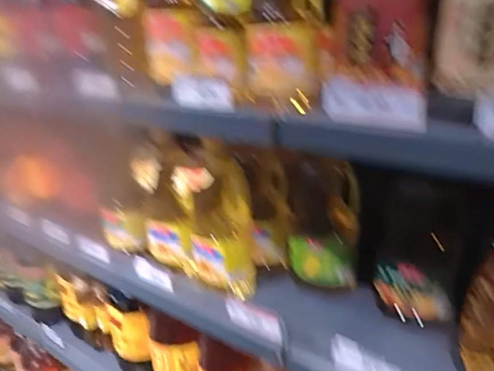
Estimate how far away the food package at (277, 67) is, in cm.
51.9
